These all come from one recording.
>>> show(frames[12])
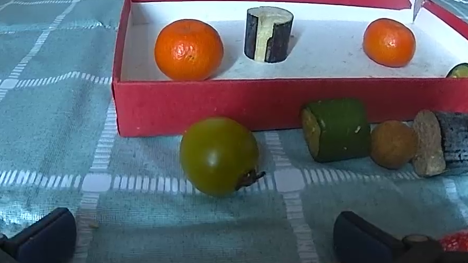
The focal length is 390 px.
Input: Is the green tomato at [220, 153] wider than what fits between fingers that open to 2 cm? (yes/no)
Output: Yes
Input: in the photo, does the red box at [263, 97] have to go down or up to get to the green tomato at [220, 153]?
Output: down
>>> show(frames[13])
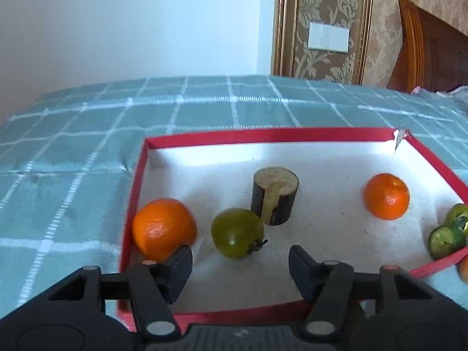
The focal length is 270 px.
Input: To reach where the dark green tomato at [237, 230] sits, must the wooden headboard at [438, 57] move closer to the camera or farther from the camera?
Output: closer
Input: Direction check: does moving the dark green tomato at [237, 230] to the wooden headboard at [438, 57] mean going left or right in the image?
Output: right
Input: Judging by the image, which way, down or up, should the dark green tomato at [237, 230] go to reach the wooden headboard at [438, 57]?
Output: up
